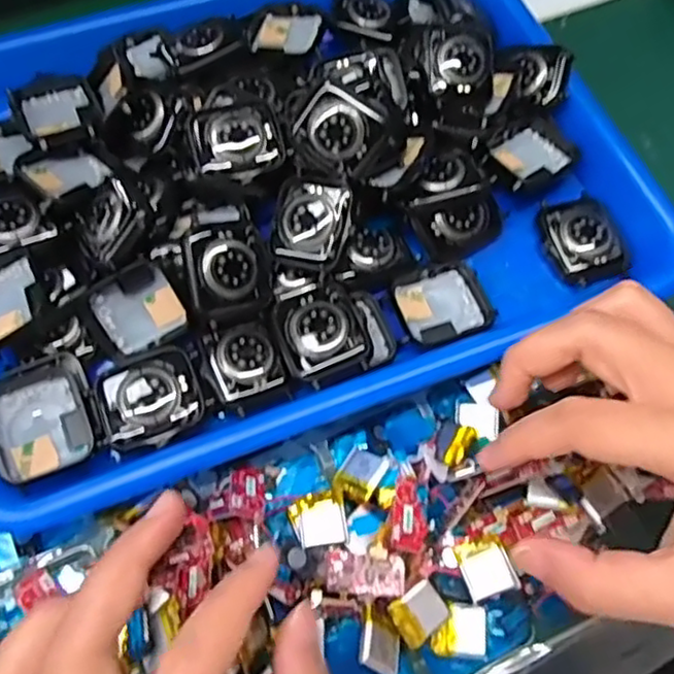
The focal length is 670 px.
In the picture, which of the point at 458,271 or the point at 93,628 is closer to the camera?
the point at 93,628

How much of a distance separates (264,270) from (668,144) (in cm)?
28.3

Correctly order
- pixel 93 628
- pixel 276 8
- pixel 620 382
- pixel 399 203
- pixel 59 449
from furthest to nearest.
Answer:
pixel 276 8 > pixel 399 203 > pixel 59 449 > pixel 620 382 > pixel 93 628

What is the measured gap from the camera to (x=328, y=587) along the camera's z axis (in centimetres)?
26.4

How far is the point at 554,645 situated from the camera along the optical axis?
27.7 cm

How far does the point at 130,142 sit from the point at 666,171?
1.049ft

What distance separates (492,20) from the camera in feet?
1.209

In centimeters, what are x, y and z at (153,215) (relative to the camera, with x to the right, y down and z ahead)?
(-7.9, -5.2, 28.2)

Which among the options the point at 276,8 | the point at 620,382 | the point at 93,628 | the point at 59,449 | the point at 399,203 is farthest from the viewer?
the point at 276,8

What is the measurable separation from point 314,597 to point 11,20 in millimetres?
1150

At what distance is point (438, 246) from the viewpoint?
12.29 inches

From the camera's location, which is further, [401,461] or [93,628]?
[401,461]

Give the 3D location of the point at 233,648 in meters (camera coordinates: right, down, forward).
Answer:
(-0.028, 0.082, 0.184)

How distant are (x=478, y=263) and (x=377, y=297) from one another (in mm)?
55

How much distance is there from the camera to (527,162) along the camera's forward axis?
333 mm

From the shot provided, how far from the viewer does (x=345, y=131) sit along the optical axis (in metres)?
0.287

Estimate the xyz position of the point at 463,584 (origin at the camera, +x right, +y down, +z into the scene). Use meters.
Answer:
(0.048, 0.094, 0.266)

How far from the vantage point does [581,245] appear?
0.315 metres

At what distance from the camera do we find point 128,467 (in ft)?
0.876

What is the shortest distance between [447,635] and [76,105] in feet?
0.948

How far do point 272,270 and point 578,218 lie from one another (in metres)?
0.149

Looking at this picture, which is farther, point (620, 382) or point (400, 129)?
point (400, 129)

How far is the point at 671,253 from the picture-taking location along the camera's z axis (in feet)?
1.006
